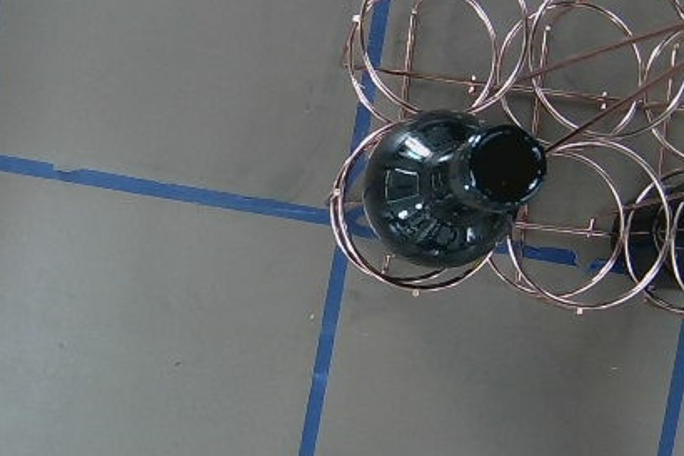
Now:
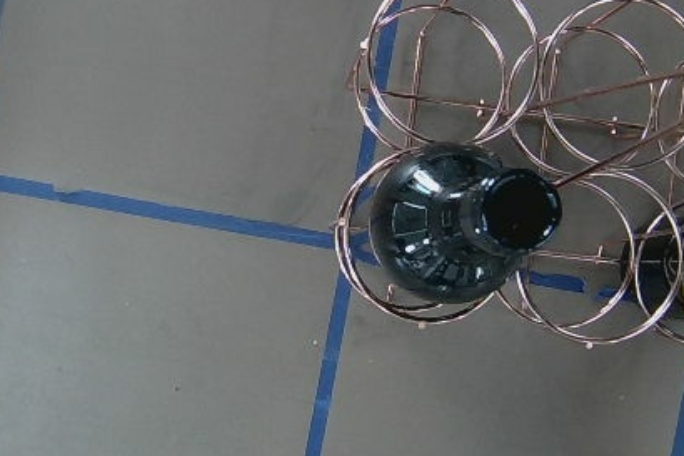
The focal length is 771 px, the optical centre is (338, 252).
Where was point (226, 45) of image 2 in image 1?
[221, 25]
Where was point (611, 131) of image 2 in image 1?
[601, 105]
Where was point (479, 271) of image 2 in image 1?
[470, 233]
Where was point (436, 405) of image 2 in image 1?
[431, 377]
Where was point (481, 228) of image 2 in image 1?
[469, 183]
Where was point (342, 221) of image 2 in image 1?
[337, 191]
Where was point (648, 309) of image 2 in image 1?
[637, 277]
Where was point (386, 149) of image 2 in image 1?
[379, 123]
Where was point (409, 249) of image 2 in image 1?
[402, 215]
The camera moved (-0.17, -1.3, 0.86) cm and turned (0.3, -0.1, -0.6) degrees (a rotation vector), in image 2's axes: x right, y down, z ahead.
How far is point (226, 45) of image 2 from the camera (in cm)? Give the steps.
Same point in image 1: (221, 25)
Lens distortion: small
Without the rotation = (221, 25) rotated by (-0.3, 0.1, 0.6) degrees = (225, 28)
Shift in y = 28 - 45 = -17 px
Pixels from centre = 28 - 252 = -224 px
Depth = (focal length * move down - pixels from centre * move ahead) / shift = (771 * (-1.3) - (-224) * 0.86) / (-17) = (-1002.3 - (-192.64)) / (-17) = -809.66 / (-17) = 47.6 cm
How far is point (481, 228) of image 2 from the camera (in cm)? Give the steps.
Same point in image 1: (469, 183)
Lens distortion: small
Without the rotation = (469, 183) rotated by (-0.3, 0.1, 0.6) degrees = (471, 188)
Shift in y = 188 - 228 = -40 px
Pixels from centre = 188 - 252 = -64 px
Depth = (focal length * move down - pixels from centre * move ahead) / shift = (771 * (-1.3) - (-64) * 0.86) / (-40) = (-1002.3 - (-55.04)) / (-40) = -947.26 / (-40) = 23.7 cm
